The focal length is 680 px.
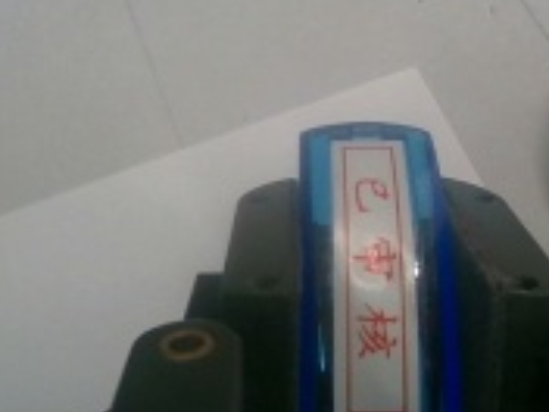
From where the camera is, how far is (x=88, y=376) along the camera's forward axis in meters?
0.138

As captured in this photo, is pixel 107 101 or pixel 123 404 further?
pixel 107 101

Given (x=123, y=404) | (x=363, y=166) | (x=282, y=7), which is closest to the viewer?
(x=123, y=404)

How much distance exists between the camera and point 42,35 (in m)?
0.173

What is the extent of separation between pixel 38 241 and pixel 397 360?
0.309ft

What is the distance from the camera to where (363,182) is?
0.305 feet

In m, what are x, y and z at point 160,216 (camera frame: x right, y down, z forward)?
(-0.025, 0.002, 0.150)

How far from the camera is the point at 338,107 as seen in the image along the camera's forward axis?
0.158 meters

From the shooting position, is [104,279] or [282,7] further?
[282,7]

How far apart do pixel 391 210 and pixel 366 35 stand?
0.284 ft

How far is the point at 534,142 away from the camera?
151mm

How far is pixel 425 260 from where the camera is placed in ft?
0.289

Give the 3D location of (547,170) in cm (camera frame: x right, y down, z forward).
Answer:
(6.1, -0.8, 14.8)

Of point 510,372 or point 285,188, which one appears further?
point 285,188

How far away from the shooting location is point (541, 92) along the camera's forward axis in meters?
0.156

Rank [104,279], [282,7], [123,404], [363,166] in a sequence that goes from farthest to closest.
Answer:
[282,7]
[104,279]
[363,166]
[123,404]

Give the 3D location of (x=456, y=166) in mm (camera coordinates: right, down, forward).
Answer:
(41, -9, 150)

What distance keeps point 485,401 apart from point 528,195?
0.261 feet

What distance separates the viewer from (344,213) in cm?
9.1

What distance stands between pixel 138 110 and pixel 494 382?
0.112m

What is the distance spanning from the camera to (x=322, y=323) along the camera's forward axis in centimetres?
8.6

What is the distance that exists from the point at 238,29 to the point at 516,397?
0.394 feet

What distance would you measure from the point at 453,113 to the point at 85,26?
9.4 cm
